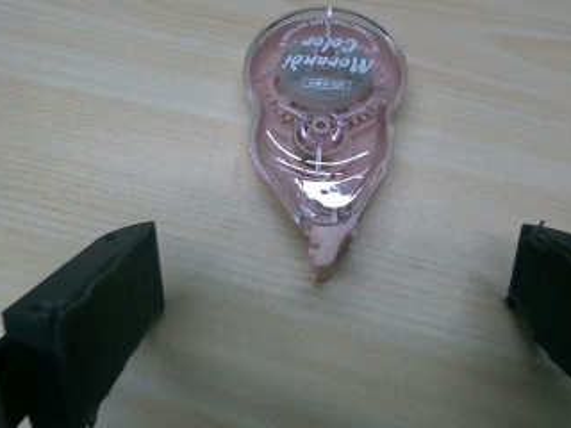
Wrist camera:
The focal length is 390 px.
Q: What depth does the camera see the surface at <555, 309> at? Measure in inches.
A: Around 2.8 in.
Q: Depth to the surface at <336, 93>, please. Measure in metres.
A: About 0.111 m from the camera.
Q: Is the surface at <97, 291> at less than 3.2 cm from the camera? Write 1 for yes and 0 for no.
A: 0
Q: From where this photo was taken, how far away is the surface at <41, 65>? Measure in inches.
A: Looks like 5.7 in.
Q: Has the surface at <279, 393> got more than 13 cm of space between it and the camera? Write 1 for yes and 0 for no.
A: 0
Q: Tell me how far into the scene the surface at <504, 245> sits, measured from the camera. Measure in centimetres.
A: Roughly 10.5 cm from the viewpoint.
